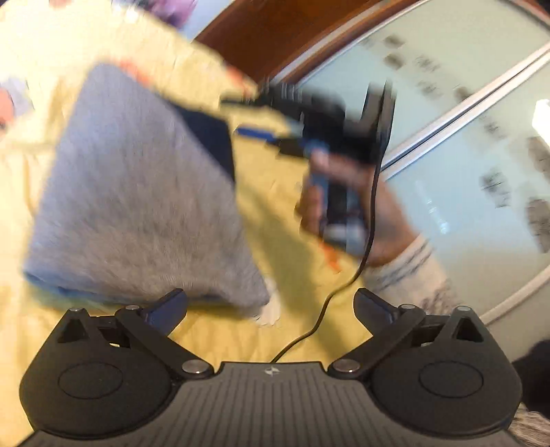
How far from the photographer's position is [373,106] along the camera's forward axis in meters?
0.223

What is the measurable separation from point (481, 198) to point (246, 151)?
2.654 ft

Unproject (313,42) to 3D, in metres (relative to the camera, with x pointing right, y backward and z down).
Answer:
(0.426, -2.044, -1.833)

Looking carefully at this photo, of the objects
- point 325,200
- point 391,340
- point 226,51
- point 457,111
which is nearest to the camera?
point 391,340

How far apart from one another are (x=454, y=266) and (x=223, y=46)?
237.4cm

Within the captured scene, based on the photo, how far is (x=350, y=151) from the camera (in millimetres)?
244

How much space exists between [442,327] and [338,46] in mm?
1518

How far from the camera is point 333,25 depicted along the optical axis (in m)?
1.893

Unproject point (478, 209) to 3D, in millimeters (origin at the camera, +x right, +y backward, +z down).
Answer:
(718, -675, -64)

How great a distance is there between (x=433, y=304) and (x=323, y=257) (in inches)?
10.17

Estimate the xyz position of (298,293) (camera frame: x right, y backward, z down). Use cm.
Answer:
(3.8, -34.1, 8.9)

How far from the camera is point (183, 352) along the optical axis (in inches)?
2.66

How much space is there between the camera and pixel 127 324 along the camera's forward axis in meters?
0.079

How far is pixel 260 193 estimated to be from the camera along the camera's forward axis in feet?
1.311

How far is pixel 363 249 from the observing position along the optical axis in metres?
0.254

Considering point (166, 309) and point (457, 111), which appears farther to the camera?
point (457, 111)

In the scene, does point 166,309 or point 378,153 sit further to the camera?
point 378,153

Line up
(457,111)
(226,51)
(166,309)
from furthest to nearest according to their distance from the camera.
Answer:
(226,51) > (457,111) > (166,309)

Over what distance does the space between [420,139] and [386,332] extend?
993mm

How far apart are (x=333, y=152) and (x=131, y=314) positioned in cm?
23.2

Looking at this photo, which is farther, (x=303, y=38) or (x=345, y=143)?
(x=303, y=38)

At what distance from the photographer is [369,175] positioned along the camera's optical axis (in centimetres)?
24.5

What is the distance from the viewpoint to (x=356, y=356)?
6.4cm
